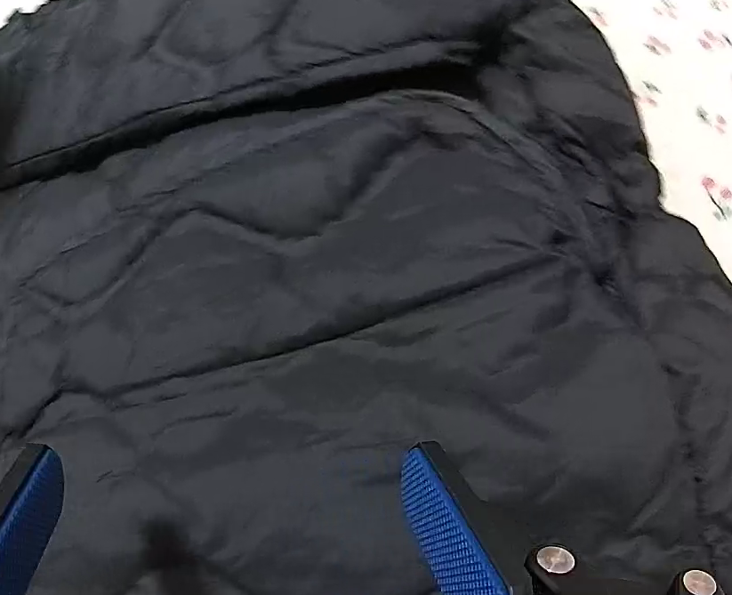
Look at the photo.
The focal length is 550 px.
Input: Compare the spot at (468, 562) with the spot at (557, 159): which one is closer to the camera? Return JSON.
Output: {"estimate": "spot at (468, 562)"}
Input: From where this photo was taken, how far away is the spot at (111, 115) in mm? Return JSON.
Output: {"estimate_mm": 214}
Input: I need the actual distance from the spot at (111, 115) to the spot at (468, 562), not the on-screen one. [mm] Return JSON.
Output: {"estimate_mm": 222}
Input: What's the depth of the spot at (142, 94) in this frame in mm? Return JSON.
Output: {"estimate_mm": 211}
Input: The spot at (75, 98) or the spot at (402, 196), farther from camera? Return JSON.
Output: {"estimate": "spot at (75, 98)"}
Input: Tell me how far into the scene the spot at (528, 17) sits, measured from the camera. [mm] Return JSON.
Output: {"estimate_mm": 175}
